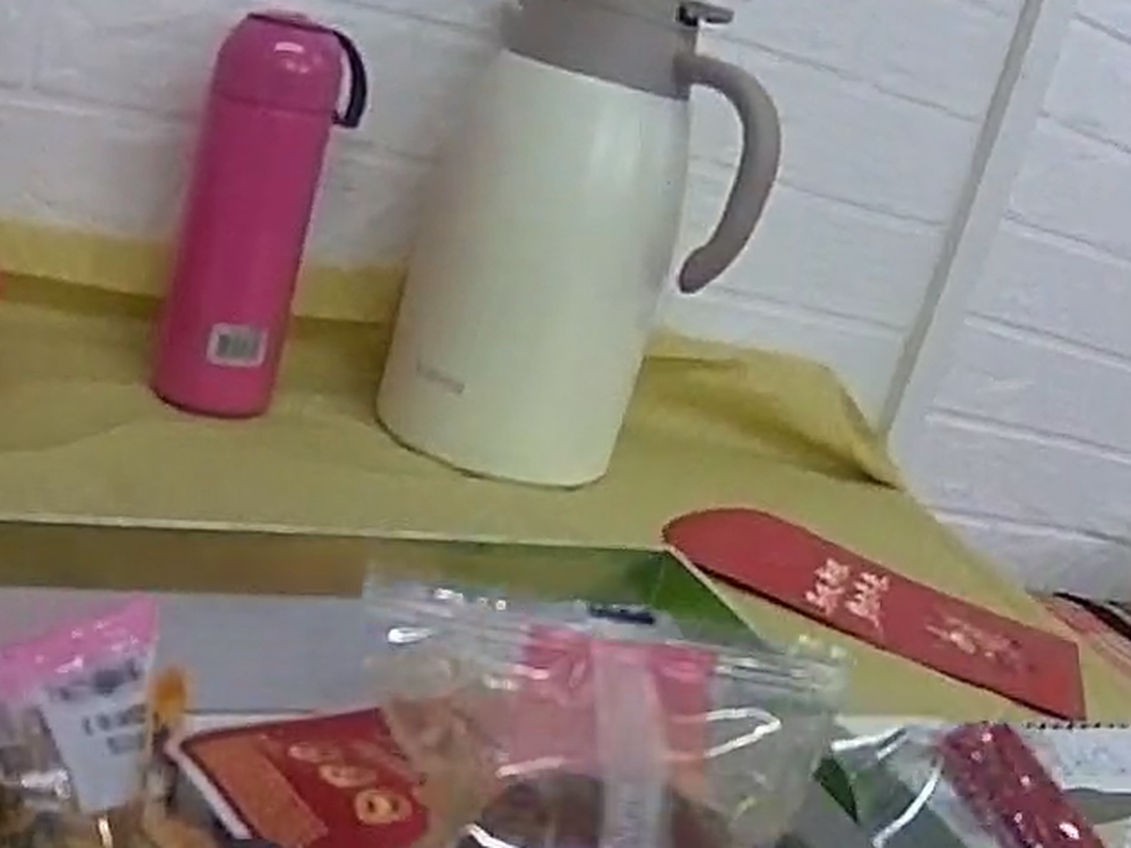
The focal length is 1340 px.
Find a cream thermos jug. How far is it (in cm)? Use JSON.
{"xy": [551, 224], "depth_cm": 64.0}
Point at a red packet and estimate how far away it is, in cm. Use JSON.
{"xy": [750, 549], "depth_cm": 67.7}
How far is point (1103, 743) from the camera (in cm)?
59.0
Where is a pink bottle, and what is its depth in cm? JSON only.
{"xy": [271, 95], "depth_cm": 59.9}
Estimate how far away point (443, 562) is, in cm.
43.2
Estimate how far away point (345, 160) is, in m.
0.702
